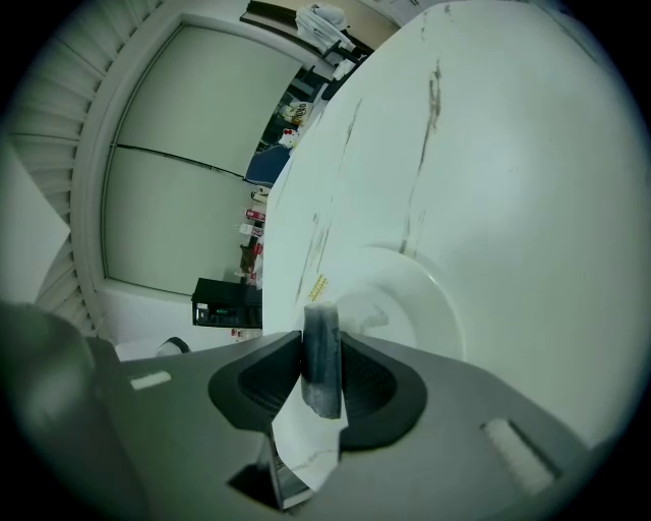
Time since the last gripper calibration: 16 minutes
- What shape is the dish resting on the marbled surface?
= Round
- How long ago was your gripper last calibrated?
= 16 minutes ago
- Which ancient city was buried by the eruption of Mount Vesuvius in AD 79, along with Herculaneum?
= Pompeii
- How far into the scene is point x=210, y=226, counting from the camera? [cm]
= 174.3
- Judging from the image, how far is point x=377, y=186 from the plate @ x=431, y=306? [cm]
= 11.6
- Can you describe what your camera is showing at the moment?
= My gripper is holding a dark, short object between its two black fingers, above a white marble-patterned surface with a pale round dish on it. In the background there is a large window-like panel with a pale covering, along with a cluttered area of assorted items. The view is through a wide, fisheye-style lens and the room appears turned on its side.
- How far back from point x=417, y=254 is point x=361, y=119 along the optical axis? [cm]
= 7.1
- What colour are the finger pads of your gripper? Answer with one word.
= Black
